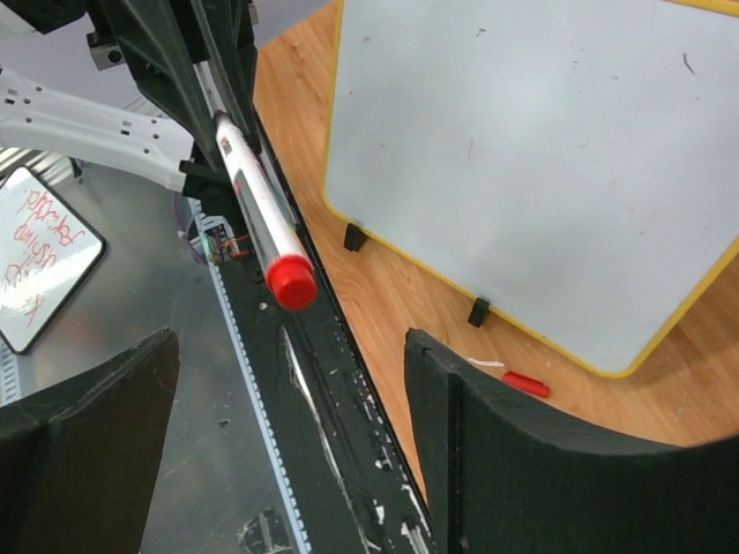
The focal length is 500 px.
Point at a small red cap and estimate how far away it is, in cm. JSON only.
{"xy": [289, 277], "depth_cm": 10.4}
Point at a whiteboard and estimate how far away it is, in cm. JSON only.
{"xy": [568, 135], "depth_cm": 35.1}
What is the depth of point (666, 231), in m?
0.34
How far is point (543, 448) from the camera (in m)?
0.06
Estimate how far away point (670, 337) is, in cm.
43.6
